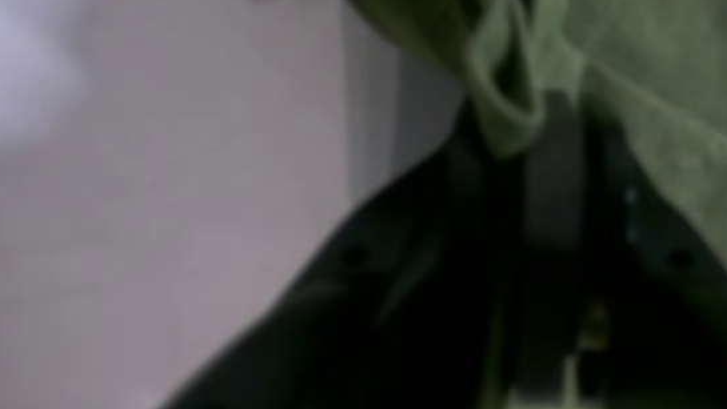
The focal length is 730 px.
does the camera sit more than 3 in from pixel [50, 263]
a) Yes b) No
a

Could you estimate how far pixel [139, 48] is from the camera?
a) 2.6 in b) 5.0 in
b

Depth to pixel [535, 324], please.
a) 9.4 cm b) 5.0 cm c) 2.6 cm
a

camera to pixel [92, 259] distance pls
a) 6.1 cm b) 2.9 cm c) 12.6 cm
c

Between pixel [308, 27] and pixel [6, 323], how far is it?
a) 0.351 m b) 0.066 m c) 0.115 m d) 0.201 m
b

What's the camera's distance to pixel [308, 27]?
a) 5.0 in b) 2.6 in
a

